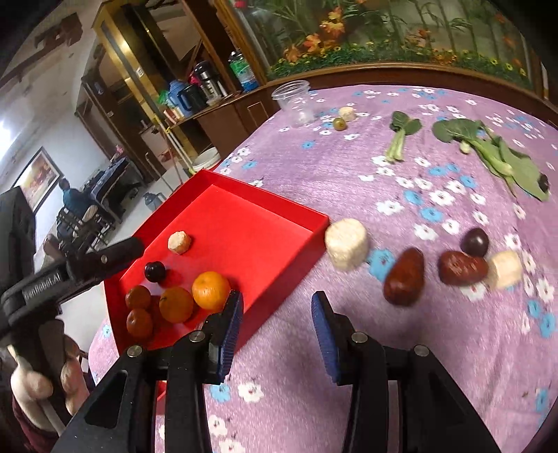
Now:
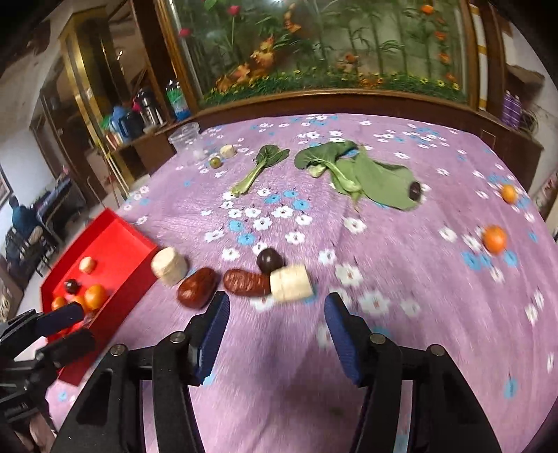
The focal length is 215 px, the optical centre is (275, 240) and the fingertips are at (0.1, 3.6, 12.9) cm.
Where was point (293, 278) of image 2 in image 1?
[513, 264]
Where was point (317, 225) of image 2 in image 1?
[492, 206]
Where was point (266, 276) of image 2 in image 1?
[481, 261]
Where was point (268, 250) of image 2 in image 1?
[478, 230]
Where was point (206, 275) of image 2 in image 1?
[419, 259]
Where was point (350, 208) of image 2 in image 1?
[509, 193]
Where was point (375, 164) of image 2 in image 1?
[508, 149]
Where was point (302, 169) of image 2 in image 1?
[447, 143]
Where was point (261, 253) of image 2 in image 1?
[469, 233]
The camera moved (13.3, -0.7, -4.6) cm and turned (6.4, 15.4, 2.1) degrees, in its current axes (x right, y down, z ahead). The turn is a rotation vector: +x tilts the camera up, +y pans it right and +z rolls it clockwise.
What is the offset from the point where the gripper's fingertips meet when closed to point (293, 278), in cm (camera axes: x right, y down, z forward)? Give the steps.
Same point in image 1: (513, 264)
Lens distortion: too large to triangulate
Depth by eye ≈ 16.7 cm
Right of the camera = (x − centre x) × depth / focal length = (293 − 275) × 16.7 / 215 = 1.4 cm
Down from the camera = (y − centre y) × depth / focal length = (278 − 240) × 16.7 / 215 = 3.0 cm
From the fingertips = (right, down, depth) − fingertips = (1.4, 3.0, 16.7) − (0.1, 3.6, 12.9) = (1.3, -0.6, 3.8) cm
Between the fingers? no
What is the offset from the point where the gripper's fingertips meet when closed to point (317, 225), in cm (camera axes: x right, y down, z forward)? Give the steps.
Same point in image 1: (492, 206)
Lens distortion: too large to triangulate
Depth by eye ≈ 23.5 cm
Right of the camera = (x − centre x) × depth / focal length = (317 − 275) × 23.5 / 215 = 4.6 cm
Down from the camera = (y − centre y) × depth / focal length = (225 − 240) × 23.5 / 215 = -1.6 cm
From the fingertips = (right, down, depth) − fingertips = (4.6, -1.6, 23.5) − (0.1, 3.6, 12.9) = (4.5, -5.2, 10.6) cm
Between the fingers? no
